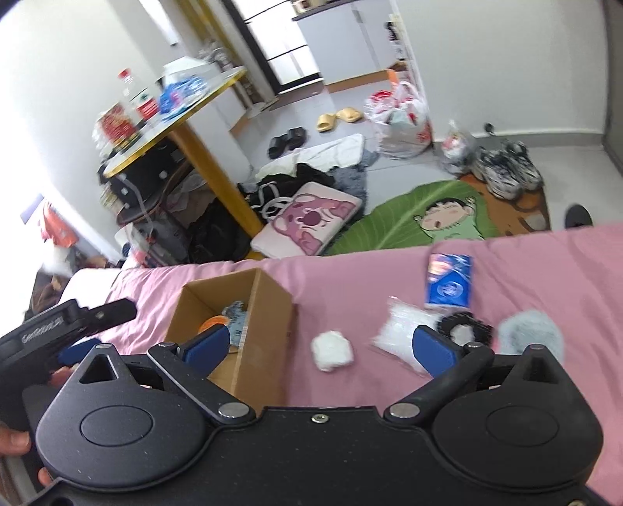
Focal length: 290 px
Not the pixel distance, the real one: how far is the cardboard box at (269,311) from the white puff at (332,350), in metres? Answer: Roughly 0.08 metres.
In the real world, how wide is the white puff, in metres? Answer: Roughly 0.05 metres.
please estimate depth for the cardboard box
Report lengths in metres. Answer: Roughly 0.33 metres.
